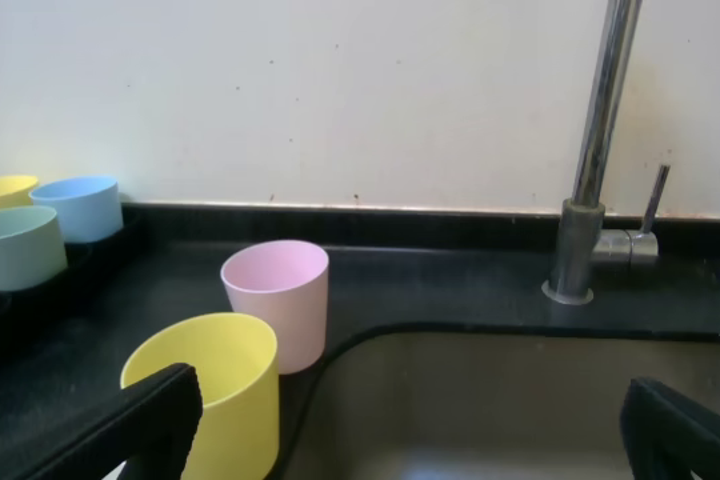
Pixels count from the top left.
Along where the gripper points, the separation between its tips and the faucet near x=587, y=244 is 10.7 in.
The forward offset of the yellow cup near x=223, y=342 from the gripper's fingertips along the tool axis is 4.9 in.
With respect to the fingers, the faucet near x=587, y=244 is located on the right.
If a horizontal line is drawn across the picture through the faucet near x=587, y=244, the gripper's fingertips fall below it.
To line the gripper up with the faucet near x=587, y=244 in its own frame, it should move 5.8 in right and 4.3 in down.
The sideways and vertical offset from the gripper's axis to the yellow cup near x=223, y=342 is 4.6 in left and 3.9 in down.
